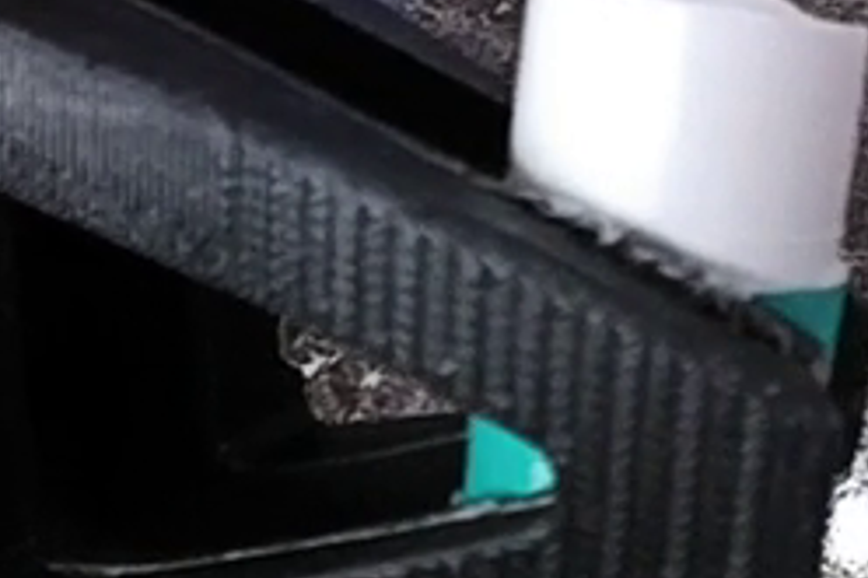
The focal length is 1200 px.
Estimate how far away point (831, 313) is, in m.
0.07
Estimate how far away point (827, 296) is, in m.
0.07
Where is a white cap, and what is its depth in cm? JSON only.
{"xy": [691, 106], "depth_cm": 6.7}
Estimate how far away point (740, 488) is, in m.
0.06
